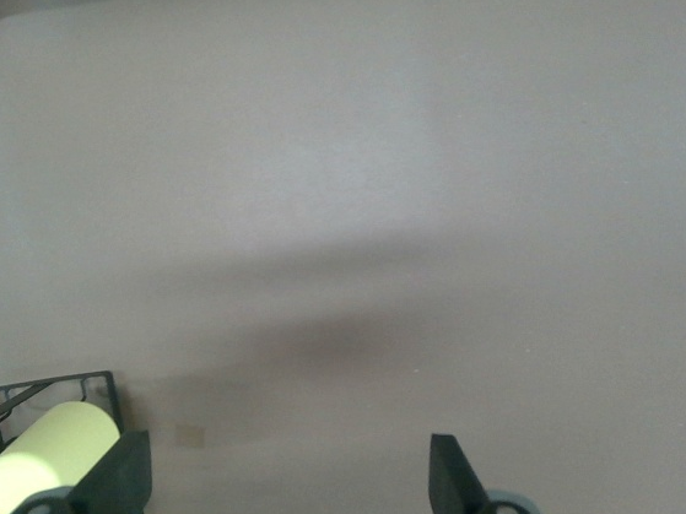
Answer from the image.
| pixel (x=37, y=469) vs pixel (x=371, y=477) farther | pixel (x=371, y=477) |
| farther object (the yellow cup @ (x=42, y=460) | pixel (x=209, y=149)) | pixel (x=209, y=149) |
| pixel (x=273, y=223) range from camera | 45.2 cm |
| distance from the yellow cup @ (x=42, y=460) to pixel (x=75, y=44) | 36.0 cm |
